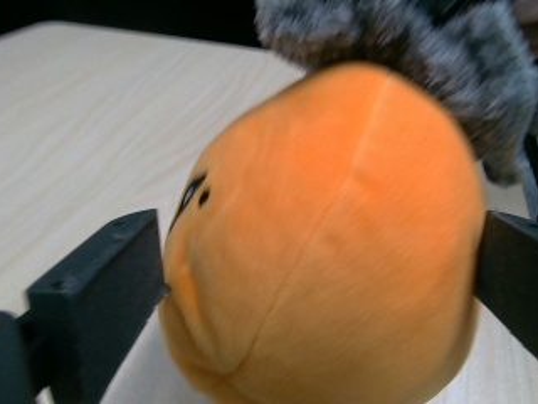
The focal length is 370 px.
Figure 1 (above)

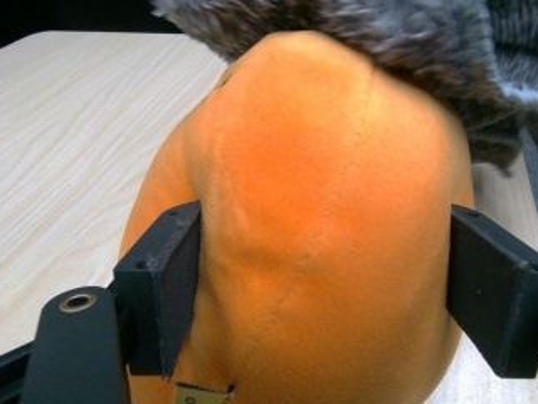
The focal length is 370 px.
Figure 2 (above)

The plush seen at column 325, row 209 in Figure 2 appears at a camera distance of 7.1 cm.
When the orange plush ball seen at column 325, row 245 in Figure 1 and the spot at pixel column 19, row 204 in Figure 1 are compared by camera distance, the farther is the spot at pixel column 19, row 204 in Figure 1.
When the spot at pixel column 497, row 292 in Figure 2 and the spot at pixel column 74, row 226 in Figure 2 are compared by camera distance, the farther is the spot at pixel column 74, row 226 in Figure 2.
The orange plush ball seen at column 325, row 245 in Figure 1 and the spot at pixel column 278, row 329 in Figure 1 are 1.9 cm apart.
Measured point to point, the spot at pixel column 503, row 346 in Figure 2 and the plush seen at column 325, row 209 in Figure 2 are 4.3 cm apart.
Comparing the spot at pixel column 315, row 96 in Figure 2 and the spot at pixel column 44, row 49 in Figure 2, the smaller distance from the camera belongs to the spot at pixel column 315, row 96 in Figure 2.
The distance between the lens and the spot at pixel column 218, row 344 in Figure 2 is 7.7 cm.
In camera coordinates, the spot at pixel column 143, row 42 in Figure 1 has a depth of 46.9 cm.
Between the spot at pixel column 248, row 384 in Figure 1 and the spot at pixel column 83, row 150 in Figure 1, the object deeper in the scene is the spot at pixel column 83, row 150 in Figure 1.
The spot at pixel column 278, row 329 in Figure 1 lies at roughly 7.1 cm from the camera.
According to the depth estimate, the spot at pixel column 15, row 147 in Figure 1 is 29.6 cm from the camera.
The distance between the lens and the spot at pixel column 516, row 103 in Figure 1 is 11.6 cm.
